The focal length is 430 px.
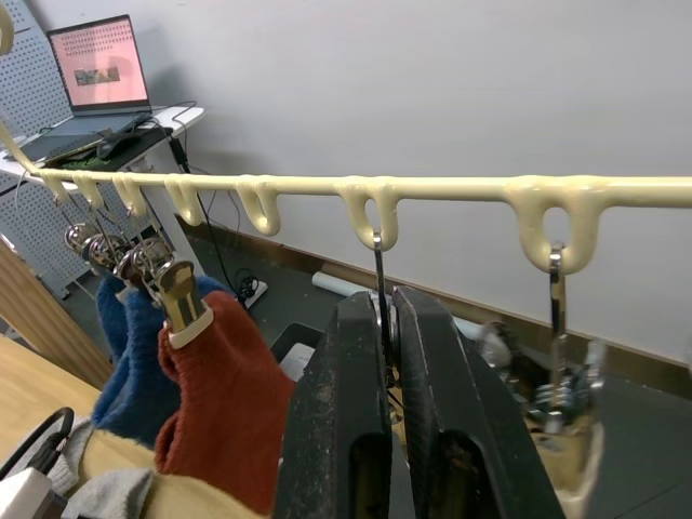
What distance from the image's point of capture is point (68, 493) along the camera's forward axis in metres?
0.323

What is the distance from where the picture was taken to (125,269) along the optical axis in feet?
0.620

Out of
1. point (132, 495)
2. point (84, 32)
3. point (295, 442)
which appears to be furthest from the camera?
point (84, 32)

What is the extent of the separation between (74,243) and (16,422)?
11.83 inches

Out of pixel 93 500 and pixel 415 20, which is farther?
pixel 415 20

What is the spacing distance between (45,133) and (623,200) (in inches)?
57.69

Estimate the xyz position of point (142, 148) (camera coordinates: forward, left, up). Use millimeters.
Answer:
(952, 464, 248)

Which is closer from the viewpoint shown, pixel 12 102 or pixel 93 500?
pixel 93 500

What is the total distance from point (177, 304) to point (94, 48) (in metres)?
1.252

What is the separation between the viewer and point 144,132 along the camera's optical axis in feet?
3.358

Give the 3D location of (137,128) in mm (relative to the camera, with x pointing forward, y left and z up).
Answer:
(1066, 531, 330)

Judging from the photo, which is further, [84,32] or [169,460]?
[84,32]

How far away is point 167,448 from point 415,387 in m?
0.178

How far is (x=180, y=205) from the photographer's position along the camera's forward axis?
169 mm

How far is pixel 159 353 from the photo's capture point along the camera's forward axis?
0.649 ft

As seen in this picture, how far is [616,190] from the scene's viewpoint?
0.075 m

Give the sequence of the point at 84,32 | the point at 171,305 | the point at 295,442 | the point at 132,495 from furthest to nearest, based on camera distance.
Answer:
1. the point at 84,32
2. the point at 132,495
3. the point at 171,305
4. the point at 295,442

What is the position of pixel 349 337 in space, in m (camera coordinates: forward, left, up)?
(0.077, -0.001, -0.015)

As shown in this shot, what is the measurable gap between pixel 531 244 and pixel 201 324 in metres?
0.160

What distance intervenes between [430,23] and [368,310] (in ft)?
2.622

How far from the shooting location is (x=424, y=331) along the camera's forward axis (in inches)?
3.07

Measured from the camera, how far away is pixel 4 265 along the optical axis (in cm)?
41.1

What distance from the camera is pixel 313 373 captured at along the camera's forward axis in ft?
0.240
